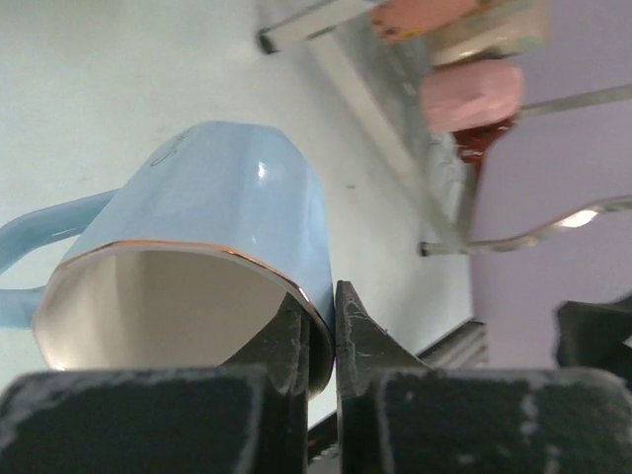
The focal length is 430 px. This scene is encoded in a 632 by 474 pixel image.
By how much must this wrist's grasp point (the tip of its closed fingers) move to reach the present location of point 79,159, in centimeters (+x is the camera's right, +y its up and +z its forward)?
(-15.8, 6.9, 13.1)

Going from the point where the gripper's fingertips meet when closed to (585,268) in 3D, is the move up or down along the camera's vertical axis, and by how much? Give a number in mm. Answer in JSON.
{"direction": "down", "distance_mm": 36}

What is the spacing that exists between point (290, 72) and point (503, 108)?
0.869 ft

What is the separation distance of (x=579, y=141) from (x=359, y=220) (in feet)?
1.497

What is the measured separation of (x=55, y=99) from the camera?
271 mm

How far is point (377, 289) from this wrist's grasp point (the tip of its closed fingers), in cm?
41.0

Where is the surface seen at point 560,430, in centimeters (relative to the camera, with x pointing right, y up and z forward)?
(1.8, -1.4, 3.0)

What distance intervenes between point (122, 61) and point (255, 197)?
0.802ft

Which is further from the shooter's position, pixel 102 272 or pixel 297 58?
pixel 297 58

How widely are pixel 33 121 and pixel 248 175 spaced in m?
0.206

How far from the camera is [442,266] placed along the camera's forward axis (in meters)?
0.704

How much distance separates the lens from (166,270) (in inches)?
5.92

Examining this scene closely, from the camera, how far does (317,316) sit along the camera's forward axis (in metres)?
0.107

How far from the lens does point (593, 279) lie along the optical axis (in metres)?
0.707

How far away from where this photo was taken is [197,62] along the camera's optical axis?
1.151 ft

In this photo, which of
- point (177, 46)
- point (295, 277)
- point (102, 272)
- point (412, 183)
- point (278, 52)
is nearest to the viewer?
point (295, 277)

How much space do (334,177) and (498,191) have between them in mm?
454

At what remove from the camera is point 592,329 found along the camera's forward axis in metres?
0.285

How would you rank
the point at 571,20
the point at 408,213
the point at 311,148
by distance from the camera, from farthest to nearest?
the point at 571,20
the point at 408,213
the point at 311,148

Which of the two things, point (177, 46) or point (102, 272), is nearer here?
point (102, 272)

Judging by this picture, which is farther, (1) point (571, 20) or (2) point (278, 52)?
(1) point (571, 20)

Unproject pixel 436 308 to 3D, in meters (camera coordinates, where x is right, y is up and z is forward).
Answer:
(0.199, -0.117, 0.687)

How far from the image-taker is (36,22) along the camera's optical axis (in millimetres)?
263

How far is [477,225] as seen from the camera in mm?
832

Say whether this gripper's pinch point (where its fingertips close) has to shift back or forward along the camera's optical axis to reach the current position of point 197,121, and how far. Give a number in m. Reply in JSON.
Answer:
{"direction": "forward", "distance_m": 0.200}

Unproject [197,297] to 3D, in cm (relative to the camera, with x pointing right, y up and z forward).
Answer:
(-4.2, -2.1, 15.1)

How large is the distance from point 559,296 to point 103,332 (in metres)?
0.800
